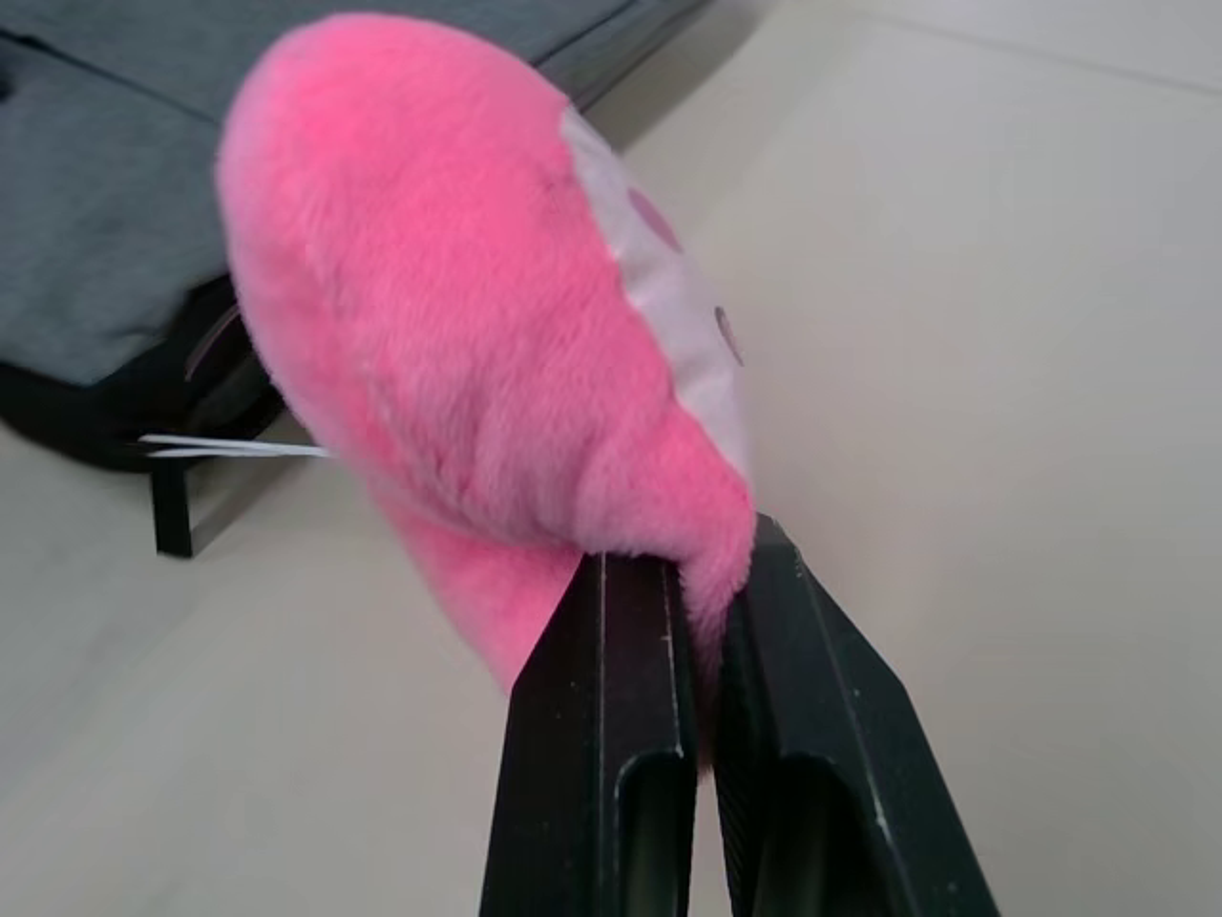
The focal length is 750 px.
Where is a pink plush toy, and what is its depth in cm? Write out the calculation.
Location: (482, 316)
Endpoints: (275, 47), (721, 635)
Size in the image = sqrt((721 - 275)**2 + (635 - 47)**2) = 738 px
Real size ~ 7.7 cm
Distance from the camera = focal length * real size / size in the image = 750 * 7.7 / 738 = 7.8 cm
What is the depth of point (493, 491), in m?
0.075
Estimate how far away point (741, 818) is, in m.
0.065
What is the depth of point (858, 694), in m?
0.063
